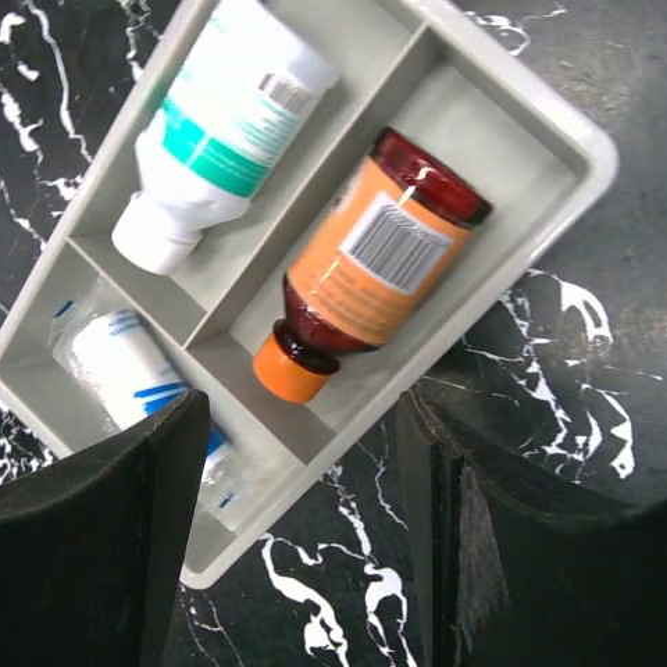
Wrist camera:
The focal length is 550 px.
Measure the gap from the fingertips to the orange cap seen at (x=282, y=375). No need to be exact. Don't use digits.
five centimetres
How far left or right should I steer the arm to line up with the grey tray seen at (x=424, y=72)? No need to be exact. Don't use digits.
four centimetres right
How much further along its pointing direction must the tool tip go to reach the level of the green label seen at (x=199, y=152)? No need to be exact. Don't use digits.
eight centimetres
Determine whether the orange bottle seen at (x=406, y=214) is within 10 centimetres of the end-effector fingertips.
yep
